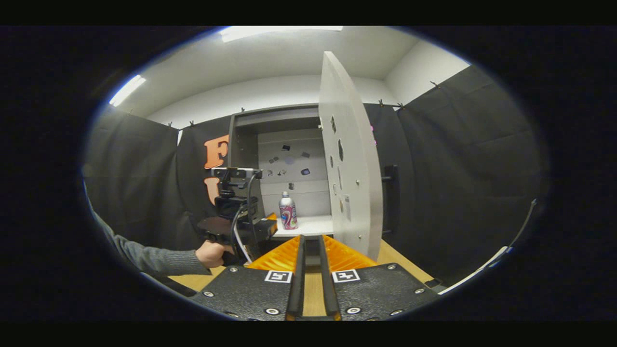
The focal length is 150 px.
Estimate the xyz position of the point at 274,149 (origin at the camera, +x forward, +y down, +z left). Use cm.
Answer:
(77.8, -22.7, 19.4)

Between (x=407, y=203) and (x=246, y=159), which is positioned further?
(x=407, y=203)

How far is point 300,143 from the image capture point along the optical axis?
78.7cm

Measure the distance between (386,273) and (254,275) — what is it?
0.257 ft

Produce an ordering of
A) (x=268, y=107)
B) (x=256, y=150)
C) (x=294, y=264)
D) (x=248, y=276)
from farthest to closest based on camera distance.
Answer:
1. (x=256, y=150)
2. (x=268, y=107)
3. (x=294, y=264)
4. (x=248, y=276)

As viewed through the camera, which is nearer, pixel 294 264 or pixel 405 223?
pixel 294 264

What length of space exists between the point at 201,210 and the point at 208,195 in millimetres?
162

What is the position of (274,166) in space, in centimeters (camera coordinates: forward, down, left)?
(79.3, -11.7, 18.8)

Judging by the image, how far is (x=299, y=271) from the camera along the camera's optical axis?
79 millimetres

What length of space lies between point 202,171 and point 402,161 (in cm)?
158.7

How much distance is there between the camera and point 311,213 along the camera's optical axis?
32.98 inches

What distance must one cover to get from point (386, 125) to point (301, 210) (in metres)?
0.97

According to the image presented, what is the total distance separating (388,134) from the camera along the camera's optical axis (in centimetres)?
94.8

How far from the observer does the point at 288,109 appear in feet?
1.61

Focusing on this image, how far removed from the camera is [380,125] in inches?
36.80

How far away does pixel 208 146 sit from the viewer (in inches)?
34.82

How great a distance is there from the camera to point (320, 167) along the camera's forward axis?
2.673 ft
